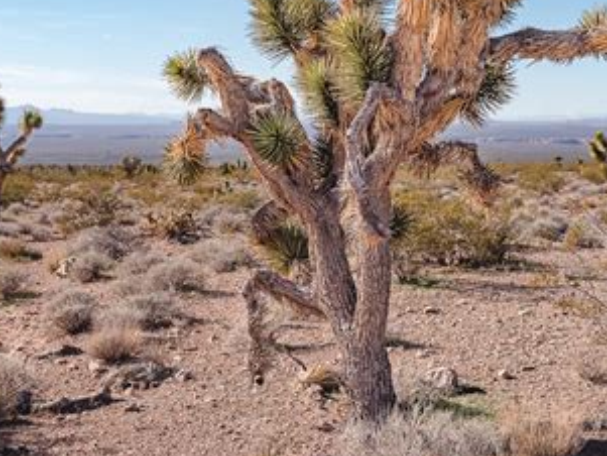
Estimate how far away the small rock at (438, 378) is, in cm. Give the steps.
Endpoints: (420, 380), (459, 380)
Physical span ≈ 39.2 cm
Apparent span = 459 - 420 = 39 px
Focal length ≈ 820 px
Distance = focal length * physical span / apparent span = 820 * 39.2 / 39 = 824.2 cm
